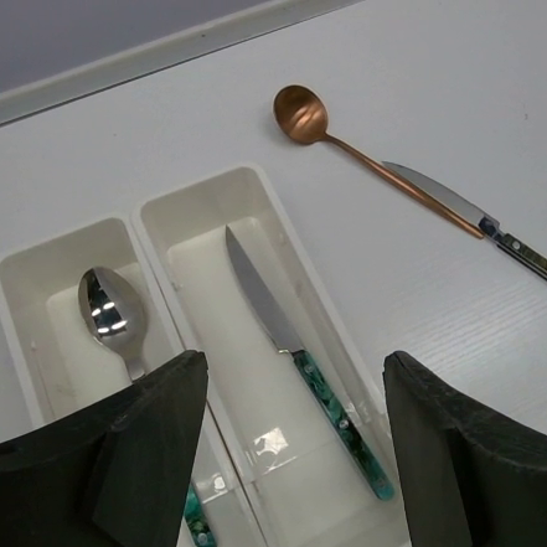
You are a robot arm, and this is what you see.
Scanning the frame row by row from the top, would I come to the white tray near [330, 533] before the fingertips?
No.

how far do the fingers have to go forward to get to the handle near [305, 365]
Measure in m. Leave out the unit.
0.105

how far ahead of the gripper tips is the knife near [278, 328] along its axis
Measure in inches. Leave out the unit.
5.2

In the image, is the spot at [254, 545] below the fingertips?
Yes.

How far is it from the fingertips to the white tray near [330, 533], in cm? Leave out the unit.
22.0

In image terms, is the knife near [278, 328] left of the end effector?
Yes.

